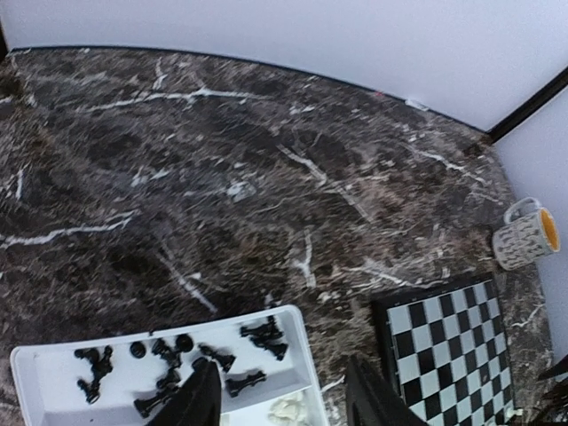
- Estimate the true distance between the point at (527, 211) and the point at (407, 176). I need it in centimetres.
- 27.6 cm
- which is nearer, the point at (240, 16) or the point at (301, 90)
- the point at (240, 16)
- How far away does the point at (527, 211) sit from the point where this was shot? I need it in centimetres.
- 45.1 cm
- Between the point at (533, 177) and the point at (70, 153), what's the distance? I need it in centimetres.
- 99.3 cm
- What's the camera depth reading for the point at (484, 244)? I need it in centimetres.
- 48.3 cm
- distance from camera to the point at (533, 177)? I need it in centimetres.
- 61.5 cm
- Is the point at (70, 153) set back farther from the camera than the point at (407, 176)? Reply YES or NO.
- NO
